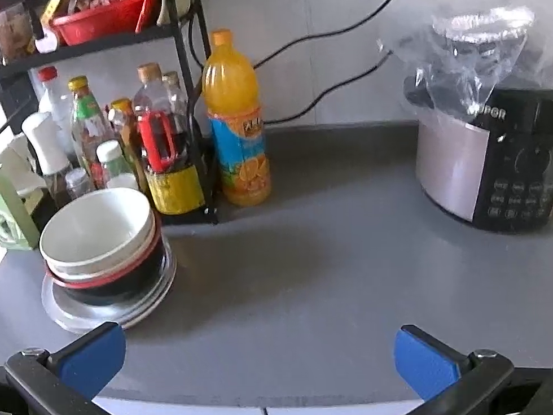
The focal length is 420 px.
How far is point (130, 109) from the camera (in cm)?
64.4
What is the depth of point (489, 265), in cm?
52.9
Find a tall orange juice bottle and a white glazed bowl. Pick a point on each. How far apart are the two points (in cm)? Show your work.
Tall orange juice bottle: pixel (228, 78), depth ~ 55.7 cm
White glazed bowl: pixel (103, 228), depth ~ 55.6 cm
Offset across the image ~ 27.1 cm
Depth offset = 55.7 - 55.6 = 0.1 cm
Total distance = sqrt(offset across the image**2 + depth offset**2) = sqrt(27.1**2 + 0.1**2) = 27.1 cm
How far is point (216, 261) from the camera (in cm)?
61.1
